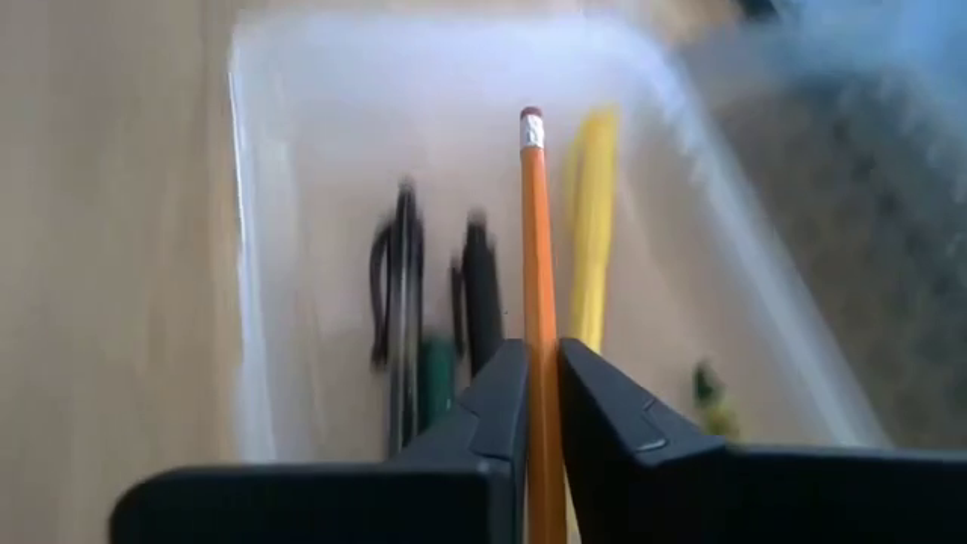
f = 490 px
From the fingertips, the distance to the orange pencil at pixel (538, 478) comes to 0.034 metres.
